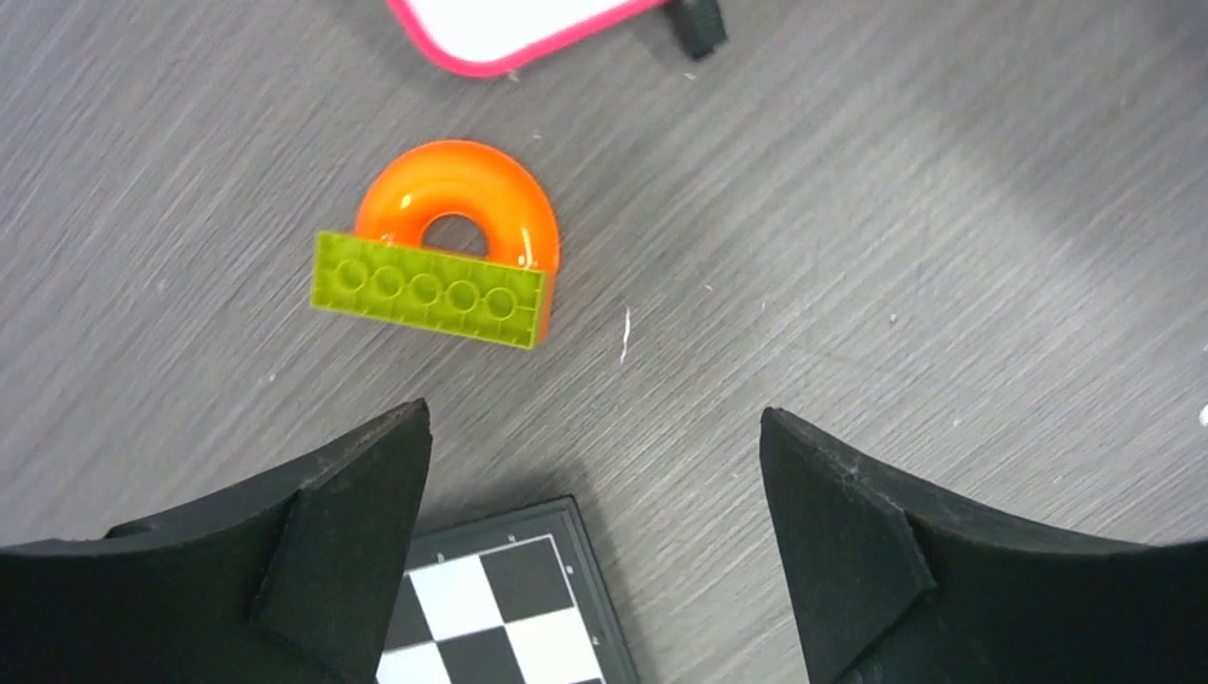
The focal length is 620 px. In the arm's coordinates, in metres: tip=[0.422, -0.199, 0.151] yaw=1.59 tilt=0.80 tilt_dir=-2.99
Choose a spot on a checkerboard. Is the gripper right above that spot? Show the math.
Checkerboard: at (504, 619)
Going straight down, the gripper lands at: (635, 361)
Gap right in the picture ≈ -0.058 m
Gap up in the picture ≈ -0.117 m
Picture right, in the arm's axes = (cos(yaw), sin(yaw)) = (cos(1.59), sin(1.59)) = (-0.019, 1.000)
Picture up, in the arm's axes = (-sin(yaw), cos(yaw)) = (-1.000, -0.019)
Move = gap right × picture right + gap up × picture up = -0.058 × (-0.019, 1.000) + (-0.117) × (-1.000, -0.019) = (0.118, -0.056) m
Target = tip + move = (0.422, -0.199) + (0.118, -0.056) = (0.540, -0.255) m
Length of the move = √(0.118² + (-0.056)²) = 0.131 m
Lined up (within 0.02 m)? 0.131 ≥ 0.02, so no
